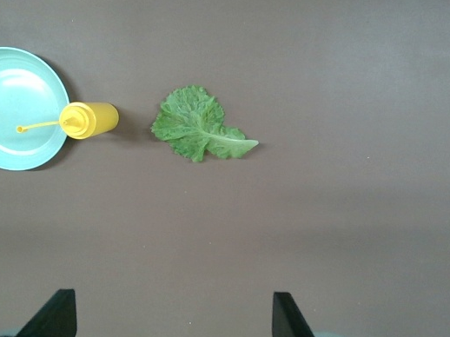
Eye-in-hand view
left/right + up/down from the gripper axis to the green lettuce leaf
Use metres. Roughly is fine. Just the number. Positive means right and up.
(0.00, 0.11)
Robot, how far forward along the gripper's axis is the green lettuce leaf from your fingertips in metres? Roughly is fine. Just the number.
0.41
